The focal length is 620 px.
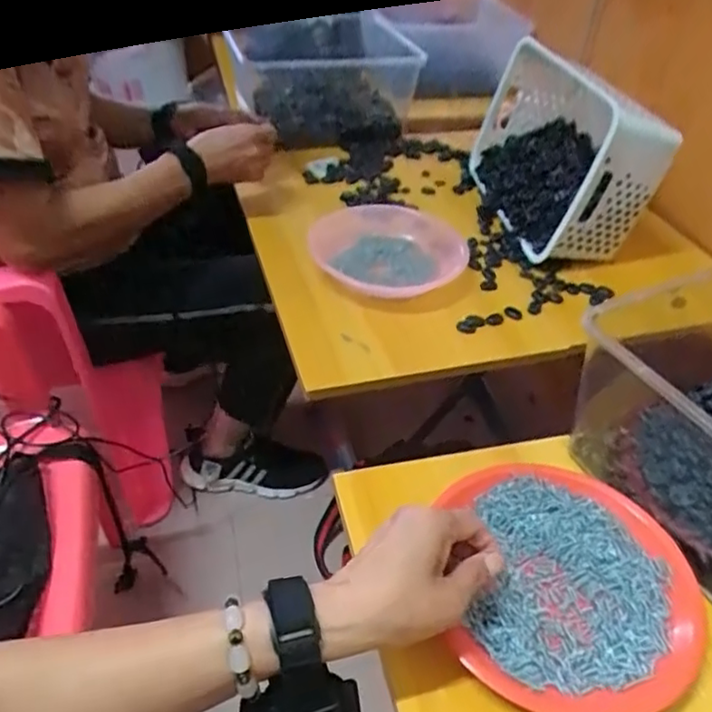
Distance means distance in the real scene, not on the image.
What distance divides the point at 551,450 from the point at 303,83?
2.472ft

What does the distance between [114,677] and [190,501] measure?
802mm

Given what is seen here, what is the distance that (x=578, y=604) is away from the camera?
0.449 m

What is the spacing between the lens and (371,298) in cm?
70.6

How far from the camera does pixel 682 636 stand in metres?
0.415

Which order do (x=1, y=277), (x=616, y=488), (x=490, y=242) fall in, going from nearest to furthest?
1. (x=616, y=488)
2. (x=1, y=277)
3. (x=490, y=242)

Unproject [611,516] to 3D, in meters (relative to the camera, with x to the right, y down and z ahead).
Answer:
(0.203, 0.128, 0.494)

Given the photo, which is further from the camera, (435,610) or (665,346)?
(665,346)

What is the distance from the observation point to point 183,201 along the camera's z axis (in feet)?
2.551

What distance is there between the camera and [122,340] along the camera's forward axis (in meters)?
0.921

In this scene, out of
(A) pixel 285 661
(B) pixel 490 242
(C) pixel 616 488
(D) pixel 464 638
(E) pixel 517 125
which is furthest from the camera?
(E) pixel 517 125

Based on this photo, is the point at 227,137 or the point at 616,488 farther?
the point at 227,137

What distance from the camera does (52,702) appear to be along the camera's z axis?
311mm

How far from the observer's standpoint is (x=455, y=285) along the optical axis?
752 mm

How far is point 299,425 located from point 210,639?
2.454 feet

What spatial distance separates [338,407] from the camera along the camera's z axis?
1.062m

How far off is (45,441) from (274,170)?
1.521 ft

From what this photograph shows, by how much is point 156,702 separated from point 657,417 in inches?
18.97

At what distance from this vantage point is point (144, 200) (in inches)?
28.95

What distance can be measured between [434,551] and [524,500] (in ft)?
0.514

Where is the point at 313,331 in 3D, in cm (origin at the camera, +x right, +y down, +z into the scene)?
(-5.0, -2.8, 73.1)

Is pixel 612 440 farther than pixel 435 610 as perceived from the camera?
Yes

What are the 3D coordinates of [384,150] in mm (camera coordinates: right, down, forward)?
(46, -331, 1002)
